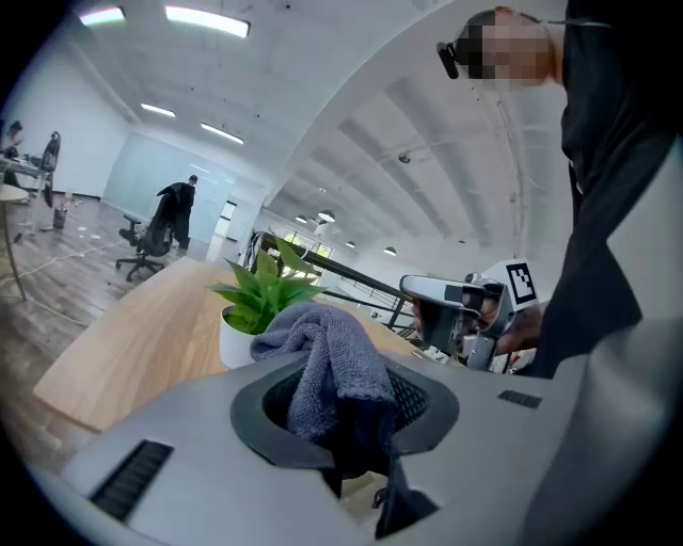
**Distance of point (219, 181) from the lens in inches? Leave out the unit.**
138.9

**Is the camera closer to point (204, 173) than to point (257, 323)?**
no

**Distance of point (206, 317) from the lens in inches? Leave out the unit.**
13.3

